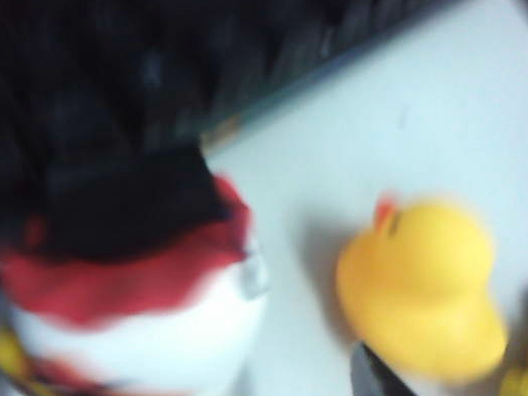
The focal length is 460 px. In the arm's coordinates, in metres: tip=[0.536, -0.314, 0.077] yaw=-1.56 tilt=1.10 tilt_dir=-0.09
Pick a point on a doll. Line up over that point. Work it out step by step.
Doll: pixel (139, 327)
Going straight down, the gripper lands at: (172, 349)
Gap right in the picture ≈ -0.008 m
Gap up in the picture ≈ 0.002 m
Picture right, in the arm's axes = (cos(yaw), sin(yaw)) = (cos(-1.56), sin(-1.56)) = (0.011, -1.000)
Picture up, in the arm's axes = (-sin(yaw), cos(yaw)) = (1.000, 0.011)
Move = gap right × picture right + gap up × picture up = -0.008 × (0.011, -1.000) + 0.002 × (1.000, 0.011) = (0.002, 0.008) m
Target = tip + move = (0.536, -0.314) + (0.002, 0.008) = (0.538, -0.306) m
Length of the move = √(0.002² + 0.008²) = 0.008 m
Lined up to begin with (within 0.02 m)? 0.008 < 0.02, so yes
